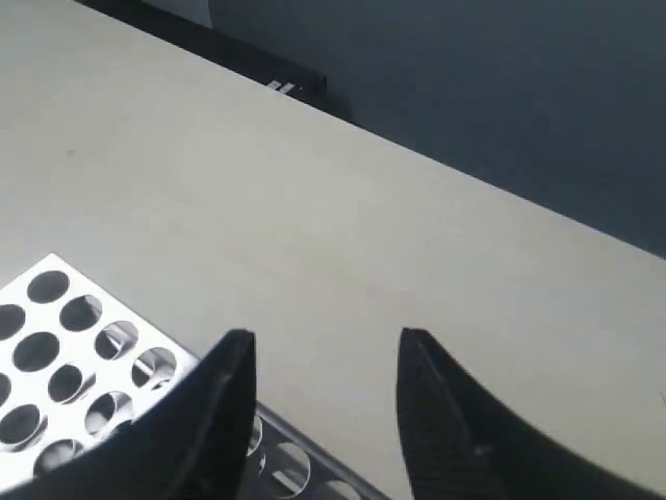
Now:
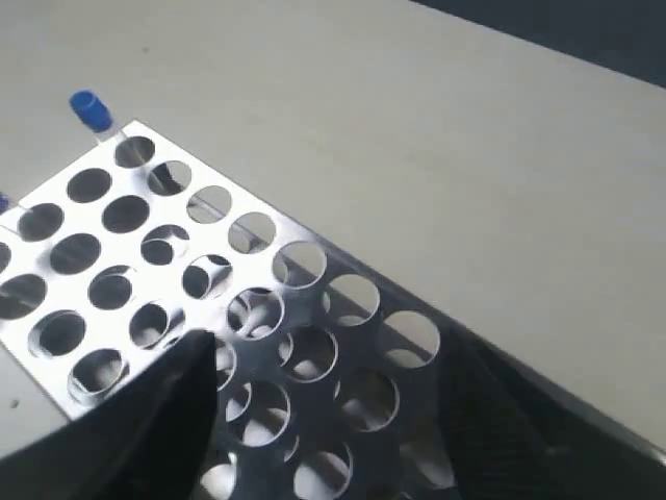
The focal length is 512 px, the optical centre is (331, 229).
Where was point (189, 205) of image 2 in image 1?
[97, 340]
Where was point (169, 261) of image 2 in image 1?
[74, 398]
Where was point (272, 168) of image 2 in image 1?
[187, 276]
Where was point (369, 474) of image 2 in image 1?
out of view
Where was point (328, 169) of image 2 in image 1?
[239, 277]
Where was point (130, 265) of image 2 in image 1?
[38, 403]
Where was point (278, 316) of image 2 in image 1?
hidden
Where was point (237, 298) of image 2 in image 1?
hidden
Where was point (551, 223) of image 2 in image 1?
[431, 330]
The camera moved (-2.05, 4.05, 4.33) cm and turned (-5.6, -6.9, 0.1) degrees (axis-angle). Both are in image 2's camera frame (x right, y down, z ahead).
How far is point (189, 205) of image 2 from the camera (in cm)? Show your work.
Match in image 1: (97, 340)
Lens distortion: small
Corrected for the turn = (97, 340) rotated by (5.6, 6.9, -0.1) degrees = (171, 285)
Shift in y = 285 − 205 = 80 px
Pixels from centre = 285 − 229 = 56 px
Depth = (focal length × move down − pixels from centre × move ahead) / shift = (512 × 4.05 − 56 × 4.33) / 80 = (2073.6 − 242.48) / 80 = 1831.12 / 80 = 22.9 cm
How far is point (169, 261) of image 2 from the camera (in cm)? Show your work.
Match in image 1: (74, 398)
Lens distortion: small
Corrected for the turn = (74, 398) rotated by (5.6, 6.9, -0.1) degrees = (153, 338)
Shift in y = 338 − 261 = 77 px
Pixels from centre = 338 − 229 = 109 px
Depth = (focal length × move down − pixels from centre × move ahead) / shift = (512 × 4.05 − 109 × 4.33) / 77 = (2073.6 − 471.97) / 77 = 1601.63 / 77 = 20.8 cm
